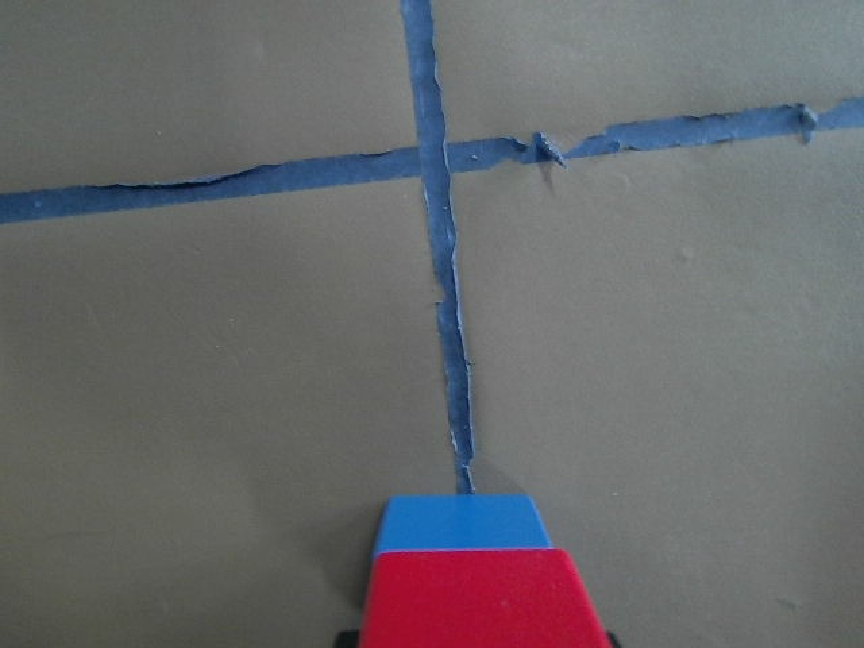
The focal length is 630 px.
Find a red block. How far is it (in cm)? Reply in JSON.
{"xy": [520, 597], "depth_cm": 14.7}
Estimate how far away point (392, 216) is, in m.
0.212
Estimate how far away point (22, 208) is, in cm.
21.2
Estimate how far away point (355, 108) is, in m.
0.210
